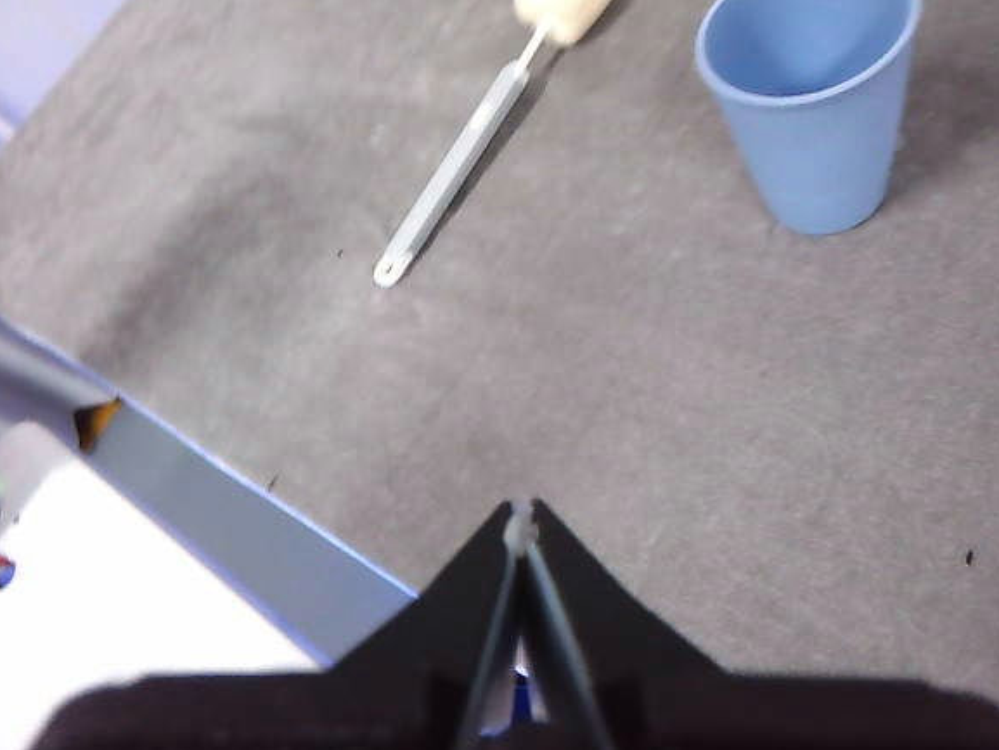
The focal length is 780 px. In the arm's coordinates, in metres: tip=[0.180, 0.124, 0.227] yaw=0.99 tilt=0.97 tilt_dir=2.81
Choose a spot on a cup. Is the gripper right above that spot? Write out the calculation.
Cup: at (804, 47)
Spot straight below the gripper: (710, 713)
Offset right in the picture ≈ 0.086 m
Offset up in the picture ≈ 0.261 m
Picture right, in the arm's axes = (cos(yaw), sin(yaw)) = (cos(0.99), sin(0.99)) = (0.549, 0.836)
Picture up, in the arm's axes = (-sin(yaw), cos(yaw)) = (-0.836, 0.549)
Move = offset right × picture right + offset up × picture up = 0.086 × (0.549, 0.836) + 0.261 × (-0.836, 0.549) = (-0.171, 0.215) m
Target = tip + move = (0.180, 0.124) + (-0.171, 0.215) = (0.009, 0.339) m
Distance to move = √((-0.171)² + 0.215²) = 0.275 m
Lined up (within 0.02 m)? 0.275 ≥ 0.02, so no
